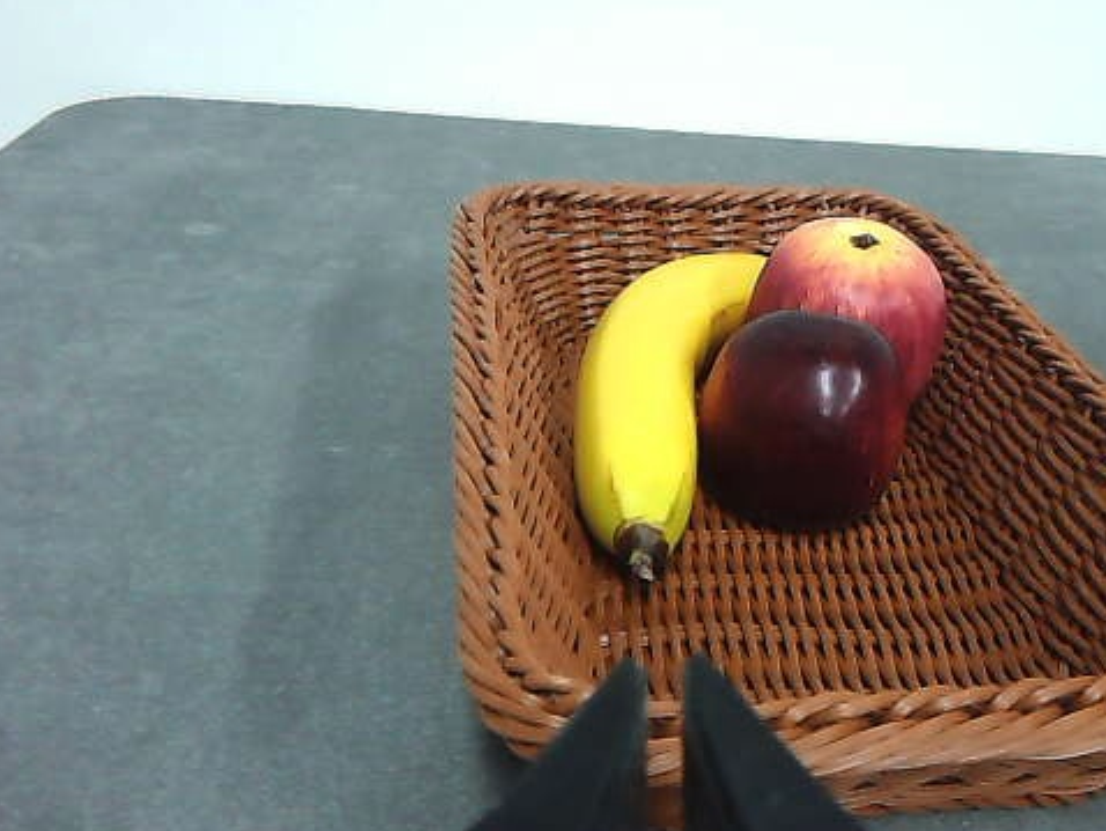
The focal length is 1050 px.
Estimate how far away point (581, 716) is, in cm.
10.5
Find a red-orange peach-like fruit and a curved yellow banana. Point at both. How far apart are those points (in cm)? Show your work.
Red-orange peach-like fruit: at (850, 285), depth ~ 34.2 cm
Curved yellow banana: at (646, 403), depth ~ 31.4 cm
Gap in the image plane ~ 7.7 cm
Depth gap = 34.2 - 31.4 = 2.8 cm
Total distance = sqrt(gap in the image plane**2 + depth gap**2) = sqrt(7.7**2 + 2.8**2) = 8.2 cm
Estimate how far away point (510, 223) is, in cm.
39.8
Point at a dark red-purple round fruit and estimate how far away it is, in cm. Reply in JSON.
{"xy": [806, 417], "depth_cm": 30.3}
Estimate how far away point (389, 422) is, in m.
0.380
